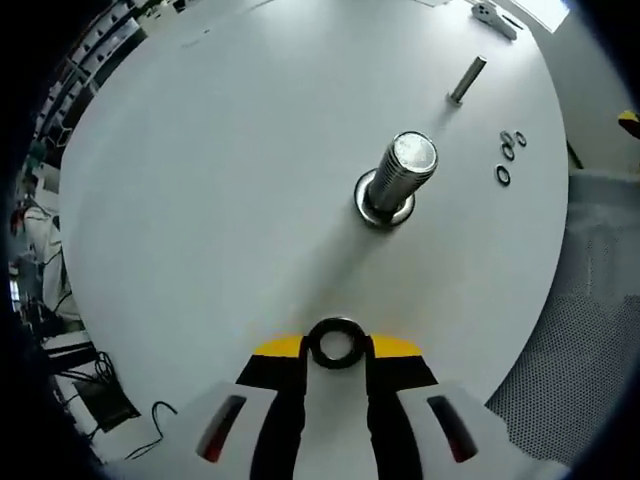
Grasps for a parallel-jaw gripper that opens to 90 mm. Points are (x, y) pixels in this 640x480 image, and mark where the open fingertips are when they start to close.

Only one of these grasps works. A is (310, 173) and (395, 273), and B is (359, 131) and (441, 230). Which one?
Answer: B

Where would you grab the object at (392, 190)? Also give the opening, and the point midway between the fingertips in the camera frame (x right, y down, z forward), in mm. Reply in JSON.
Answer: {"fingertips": [[339, 150], [446, 218]], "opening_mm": 62, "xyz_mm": [31, -28, 95]}

